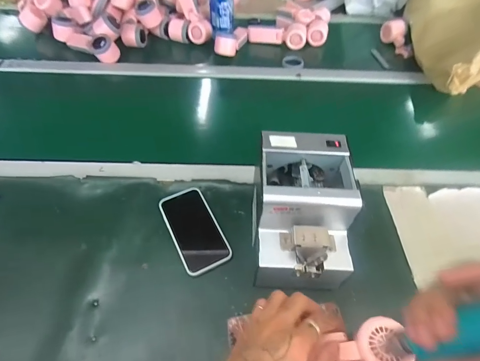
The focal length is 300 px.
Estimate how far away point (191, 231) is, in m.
0.483
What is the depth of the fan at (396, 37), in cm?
88.9
